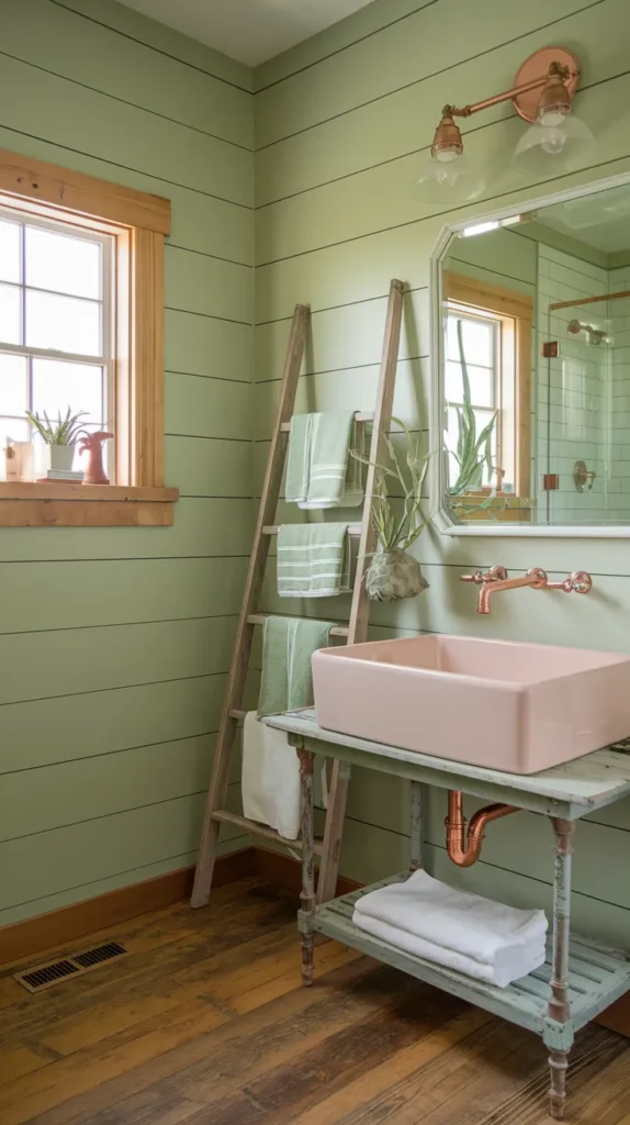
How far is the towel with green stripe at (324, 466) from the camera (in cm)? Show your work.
Edge pixels: (324, 411), (324, 509)
Physical size: about 27.9 cm
Size in the image = 509 - 411 = 98 px
Focal length: about 910 px
Depth = focal length * physical size / size in the image = 910 * 27.9 / 98 = 259.1 cm
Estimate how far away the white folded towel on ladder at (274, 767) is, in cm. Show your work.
Edge pixels: (255, 712), (255, 822)
Physical size: about 32.1 cm
Size in the image = 822 - 712 = 110 px
Depth = focal length * physical size / size in the image = 910 * 32.1 / 110 = 265.6 cm
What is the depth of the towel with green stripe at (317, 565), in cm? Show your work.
Edge pixels: (313, 523), (313, 598)
Physical size: about 21.6 cm
Size in the image = 598 - 523 = 75 px
Depth = focal length * physical size / size in the image = 910 * 21.6 / 75 = 262.1 cm
